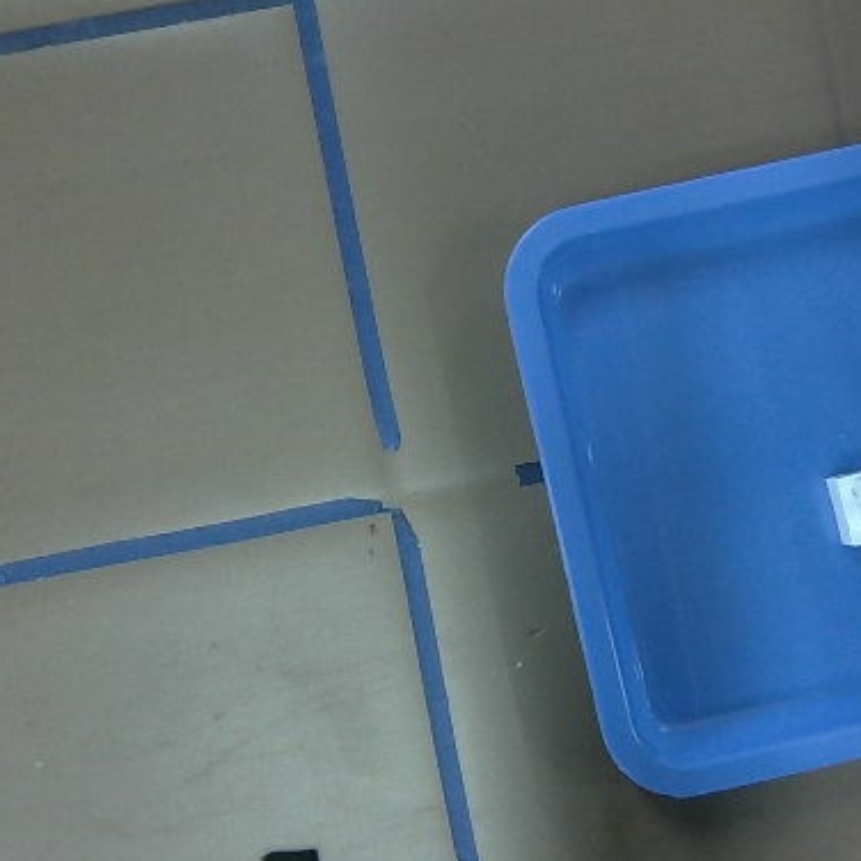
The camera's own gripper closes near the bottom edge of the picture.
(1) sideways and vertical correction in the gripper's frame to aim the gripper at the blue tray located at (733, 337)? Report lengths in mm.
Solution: 65mm right and 87mm up
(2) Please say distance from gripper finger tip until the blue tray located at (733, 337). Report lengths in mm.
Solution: 365mm
